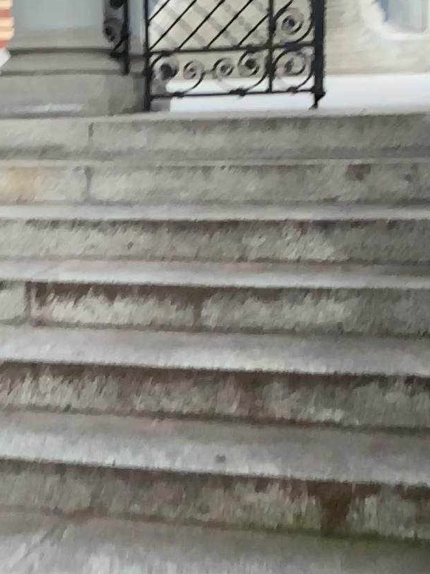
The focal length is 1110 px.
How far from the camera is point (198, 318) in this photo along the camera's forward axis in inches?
120

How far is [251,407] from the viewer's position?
2681 mm

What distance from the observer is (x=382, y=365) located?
2.79 m

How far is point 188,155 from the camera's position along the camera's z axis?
3.76 m

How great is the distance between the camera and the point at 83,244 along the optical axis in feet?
11.1

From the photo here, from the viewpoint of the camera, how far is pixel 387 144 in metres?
3.74

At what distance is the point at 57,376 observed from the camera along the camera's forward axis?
284 cm

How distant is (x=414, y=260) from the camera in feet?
10.4

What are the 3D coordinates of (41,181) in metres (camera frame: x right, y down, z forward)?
(-0.58, -0.35, 3.68)

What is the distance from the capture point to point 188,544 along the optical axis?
2332 millimetres
